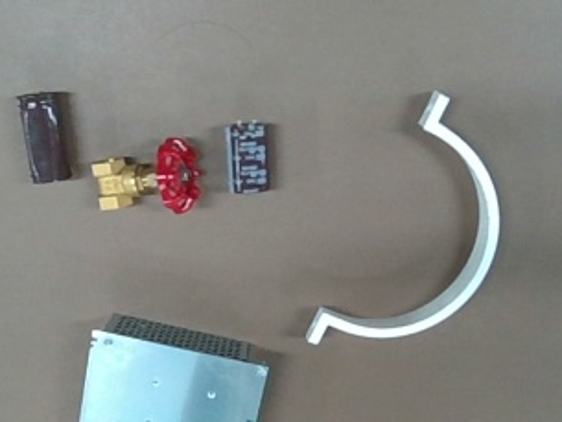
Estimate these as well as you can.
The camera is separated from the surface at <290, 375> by 21.7 inches.
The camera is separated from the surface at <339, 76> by 19.9 inches.
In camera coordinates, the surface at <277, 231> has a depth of 20.8 inches.
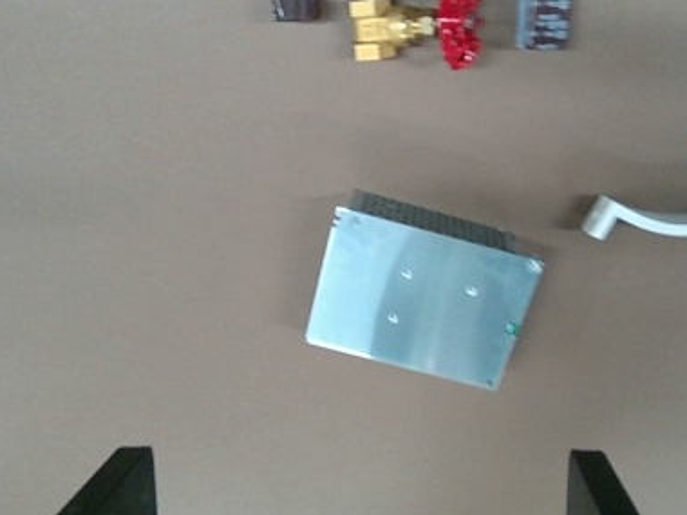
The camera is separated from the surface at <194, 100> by 17.6 inches.
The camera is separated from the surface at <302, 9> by 15.4 inches.
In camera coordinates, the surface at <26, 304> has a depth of 20.6 inches.
